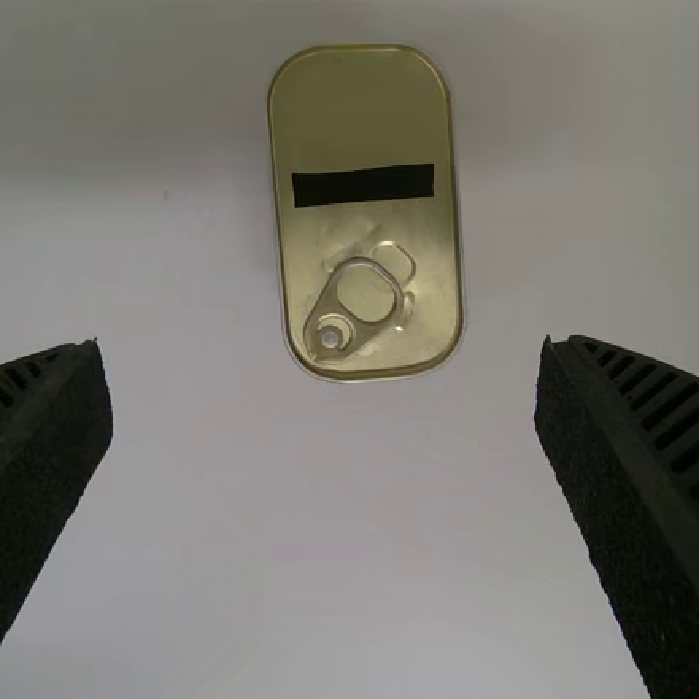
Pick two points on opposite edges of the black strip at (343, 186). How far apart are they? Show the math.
True span ≈ 4.2 cm
Edge pixels: (295, 190), (432, 180)
Span in pixels = √((432 - 295)² + (190 - 180)²) = 137 px
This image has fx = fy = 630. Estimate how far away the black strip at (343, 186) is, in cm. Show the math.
Depth = focal length × true span / span in pixels = 630 × 4.2 / 137 = 19.3 cm
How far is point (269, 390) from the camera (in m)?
0.237
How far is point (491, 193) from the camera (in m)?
0.241
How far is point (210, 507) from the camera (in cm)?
23.9
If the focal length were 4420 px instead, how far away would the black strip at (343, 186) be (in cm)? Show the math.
Depth = focal length × true span / span in pixels = 4420 × 4.2 / 137 = 135.5 cm
